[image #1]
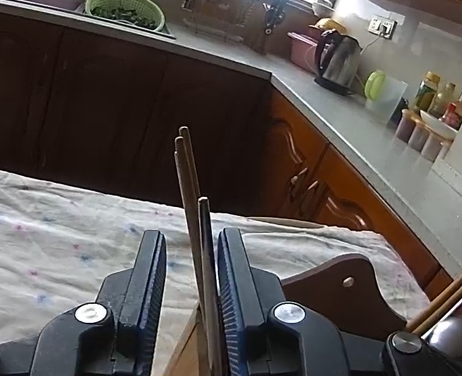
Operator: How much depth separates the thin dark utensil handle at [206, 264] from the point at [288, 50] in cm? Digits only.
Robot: 160.3
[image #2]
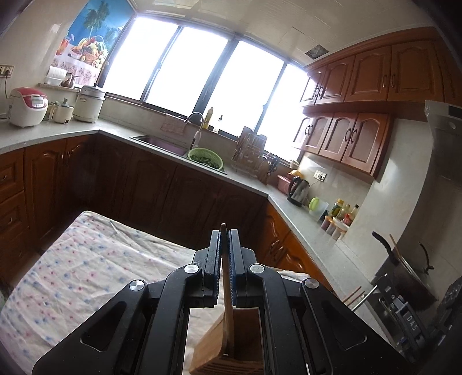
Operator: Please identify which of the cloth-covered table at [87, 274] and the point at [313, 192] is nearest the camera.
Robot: cloth-covered table at [87, 274]
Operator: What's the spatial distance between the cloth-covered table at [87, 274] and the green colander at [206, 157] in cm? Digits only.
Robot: 136.8
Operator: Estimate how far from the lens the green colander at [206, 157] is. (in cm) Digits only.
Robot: 153.5
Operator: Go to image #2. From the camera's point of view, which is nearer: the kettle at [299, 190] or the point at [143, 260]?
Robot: point at [143, 260]
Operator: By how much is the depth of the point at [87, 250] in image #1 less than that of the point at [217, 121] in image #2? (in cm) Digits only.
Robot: 133.7
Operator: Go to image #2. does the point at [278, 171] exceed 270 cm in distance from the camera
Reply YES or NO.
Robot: NO
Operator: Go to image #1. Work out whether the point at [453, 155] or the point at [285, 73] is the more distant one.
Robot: point at [285, 73]
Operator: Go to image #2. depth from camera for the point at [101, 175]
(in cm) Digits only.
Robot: 118.6
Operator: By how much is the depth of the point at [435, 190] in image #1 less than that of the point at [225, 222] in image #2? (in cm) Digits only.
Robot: 55.9
